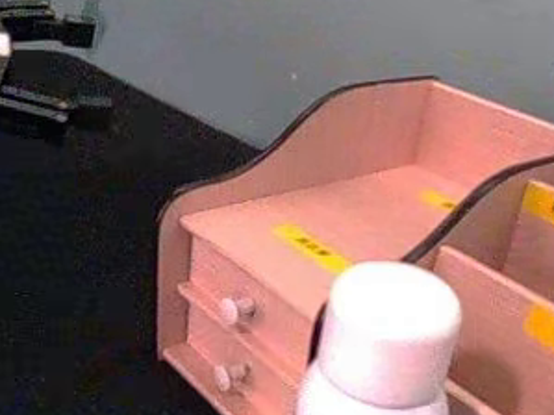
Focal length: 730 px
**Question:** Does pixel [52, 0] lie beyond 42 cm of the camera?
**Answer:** Yes

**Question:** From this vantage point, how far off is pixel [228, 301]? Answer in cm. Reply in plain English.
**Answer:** The camera sees pixel [228, 301] at a depth of 32.6 cm.

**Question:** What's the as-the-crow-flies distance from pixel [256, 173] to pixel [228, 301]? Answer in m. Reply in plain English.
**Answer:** Measured in 3D, the distance from pixel [256, 173] to pixel [228, 301] is 0.079 m.

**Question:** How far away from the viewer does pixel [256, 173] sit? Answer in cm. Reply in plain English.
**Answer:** Looking through the camera, pixel [256, 173] is about 37.8 cm away.

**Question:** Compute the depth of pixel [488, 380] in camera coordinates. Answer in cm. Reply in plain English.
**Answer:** Pixel [488, 380] lies at roughly 30.1 cm from the camera.

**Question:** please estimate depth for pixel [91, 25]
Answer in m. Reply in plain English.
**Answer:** From where the picture was taken, pixel [91, 25] is about 0.456 m away.

